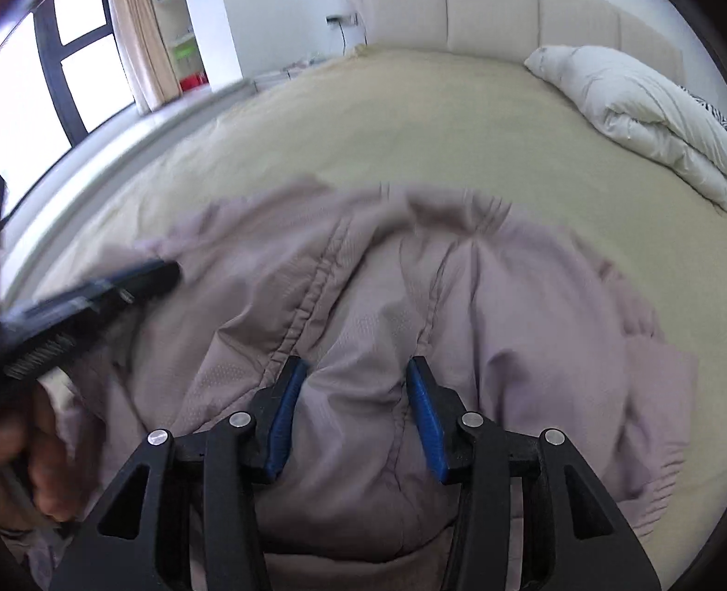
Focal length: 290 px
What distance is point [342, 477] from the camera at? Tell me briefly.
79 millimeters.
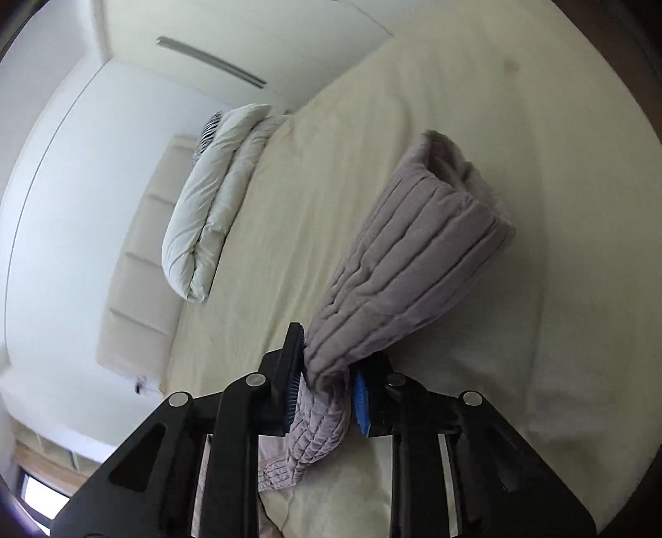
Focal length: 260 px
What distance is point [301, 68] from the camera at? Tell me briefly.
1153 millimeters.
